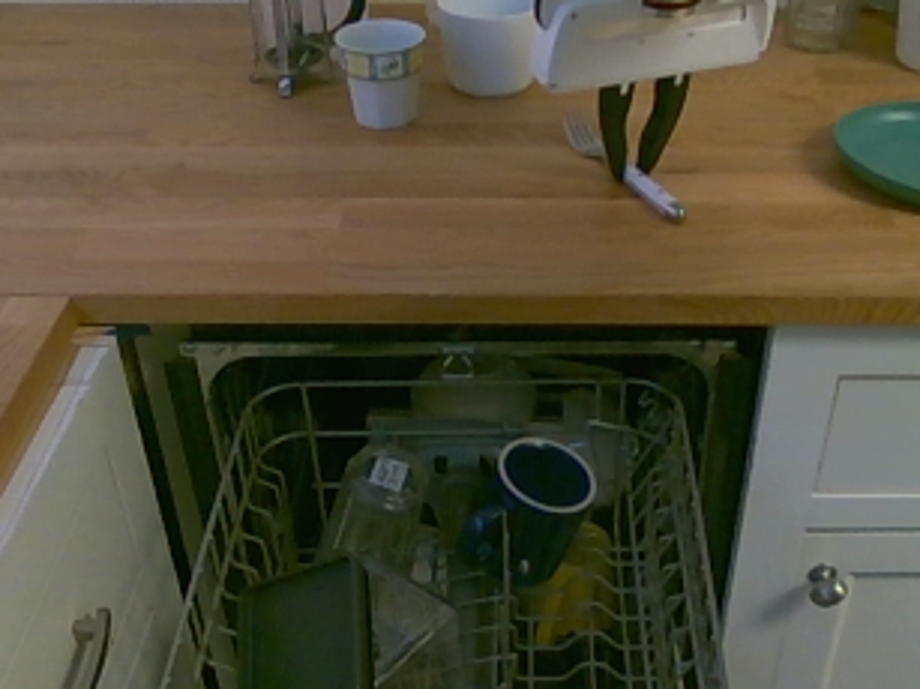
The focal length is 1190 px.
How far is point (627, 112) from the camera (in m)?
0.956
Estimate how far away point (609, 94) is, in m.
0.937
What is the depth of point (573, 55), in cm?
89.0
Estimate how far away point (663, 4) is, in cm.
88.0
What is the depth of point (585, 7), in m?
0.866
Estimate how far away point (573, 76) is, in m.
0.903
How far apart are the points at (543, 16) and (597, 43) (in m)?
0.047
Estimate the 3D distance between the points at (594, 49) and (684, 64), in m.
0.085
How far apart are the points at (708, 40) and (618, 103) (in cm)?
8.4
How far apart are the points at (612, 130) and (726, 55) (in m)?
0.106
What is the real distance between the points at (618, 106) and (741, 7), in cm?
11.9
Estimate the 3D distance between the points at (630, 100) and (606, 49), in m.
0.061
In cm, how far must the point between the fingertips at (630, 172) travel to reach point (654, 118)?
5.1
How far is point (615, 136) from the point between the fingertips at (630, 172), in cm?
5.4
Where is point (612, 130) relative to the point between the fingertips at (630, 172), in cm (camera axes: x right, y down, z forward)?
-2.0, -2.3, -5.3
